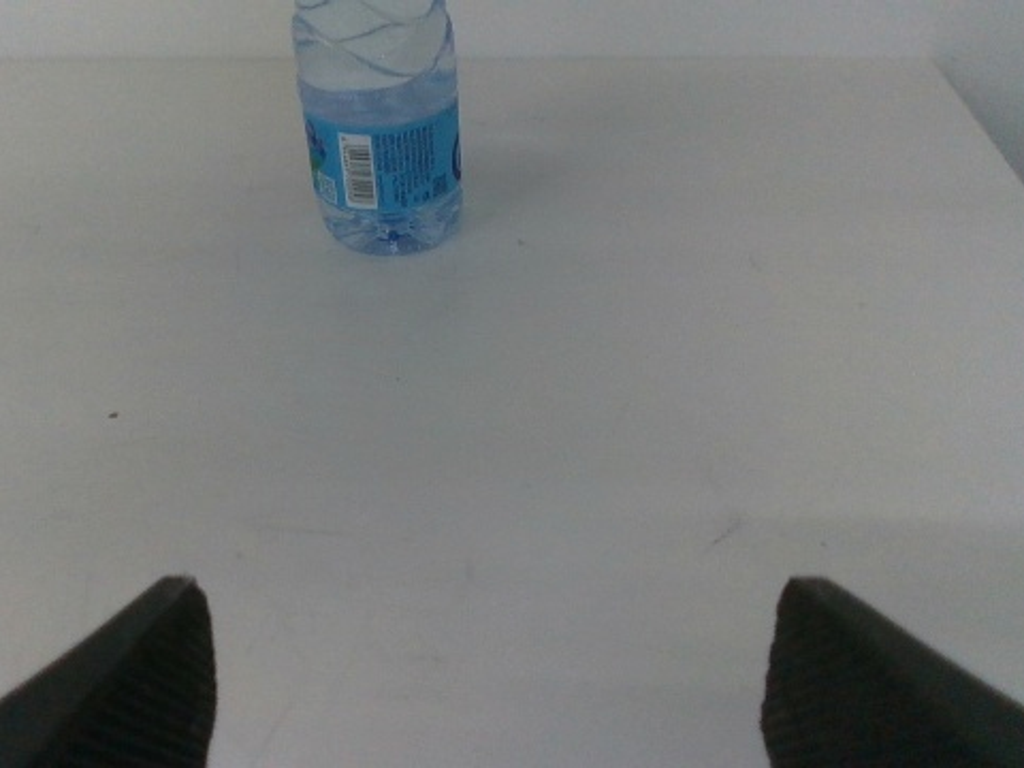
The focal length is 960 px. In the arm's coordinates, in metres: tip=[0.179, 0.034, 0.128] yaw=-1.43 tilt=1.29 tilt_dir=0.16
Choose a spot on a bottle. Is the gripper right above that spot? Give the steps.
Bottle: at (372, 43)
Going straight down, the gripper lands: below the picture
Error right in the picture: about -0.036 m
Error up in the picture: about 0.296 m
Picture right, in the arm's axes = (cos(yaw), sin(yaw)) = (cos(-1.43), sin(-1.43)) = (0.140, -0.990)
Picture up, in the arm's axes = (-sin(yaw), cos(yaw)) = (0.990, 0.140)
Move = error right * picture right + error up * picture up = -0.036 * (0.140, -0.990) + 0.296 * (0.990, 0.140) = (0.288, 0.077) m
Goal = tip + move = (0.179, 0.034) + (0.288, 0.077) = (0.467, 0.111) m
Distance to move = sqrt(0.288^2 + 0.077^2) = 0.298 m
Lined up (within 0.02 m)? 0.298 >= 0.02, so no
